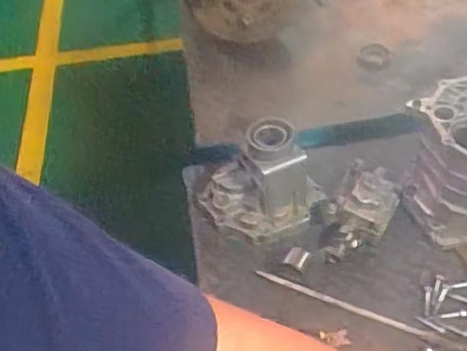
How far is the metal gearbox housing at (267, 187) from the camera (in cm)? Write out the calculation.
Opposite edges: (295, 130), (213, 222)
True size ≈ 19.6 cm
Size in the image = √((295 - 213)² + (222 - 130)²) = 123 px
Focal length ≈ 610 px
Depth = focal length · true size / size in the image = 610 · 19.6 / 123 = 97.2 cm
